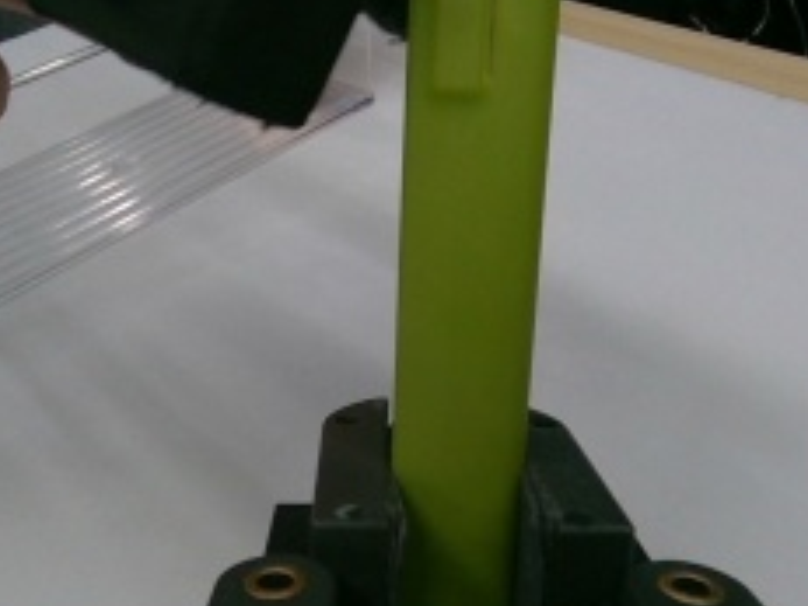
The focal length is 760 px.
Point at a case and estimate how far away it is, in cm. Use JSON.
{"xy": [466, 250], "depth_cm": 7.7}
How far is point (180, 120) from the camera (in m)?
0.38
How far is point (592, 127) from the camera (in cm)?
34.8
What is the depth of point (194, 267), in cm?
29.7
